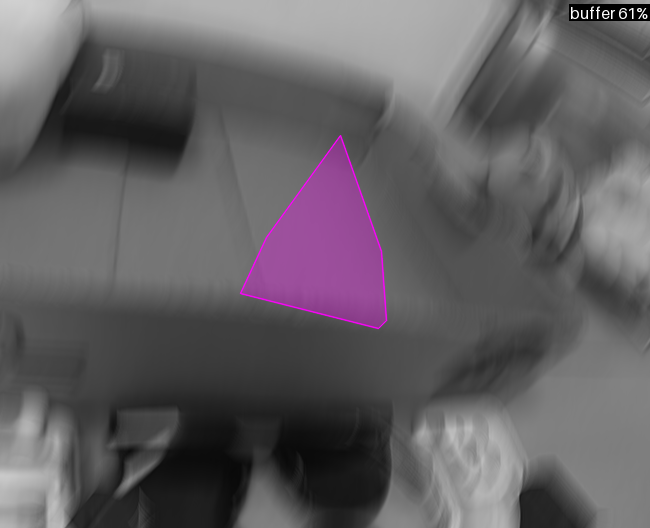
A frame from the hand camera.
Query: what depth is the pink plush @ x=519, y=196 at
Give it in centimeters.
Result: 55.1 centimeters
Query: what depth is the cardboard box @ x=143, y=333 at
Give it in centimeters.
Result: 14.6 centimeters
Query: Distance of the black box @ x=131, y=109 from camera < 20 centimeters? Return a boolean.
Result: false
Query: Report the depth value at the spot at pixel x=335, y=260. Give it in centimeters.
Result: 35.1 centimeters
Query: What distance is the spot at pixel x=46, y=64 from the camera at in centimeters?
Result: 25.8 centimeters
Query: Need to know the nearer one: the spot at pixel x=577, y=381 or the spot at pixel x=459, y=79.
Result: the spot at pixel x=577, y=381
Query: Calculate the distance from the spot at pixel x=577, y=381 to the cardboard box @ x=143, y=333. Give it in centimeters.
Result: 39.7 centimeters
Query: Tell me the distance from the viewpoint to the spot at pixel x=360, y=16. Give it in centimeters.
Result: 92.8 centimeters
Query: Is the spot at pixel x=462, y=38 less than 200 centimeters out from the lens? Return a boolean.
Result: true
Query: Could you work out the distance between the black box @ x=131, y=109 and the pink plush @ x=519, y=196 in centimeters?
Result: 45.5 centimeters
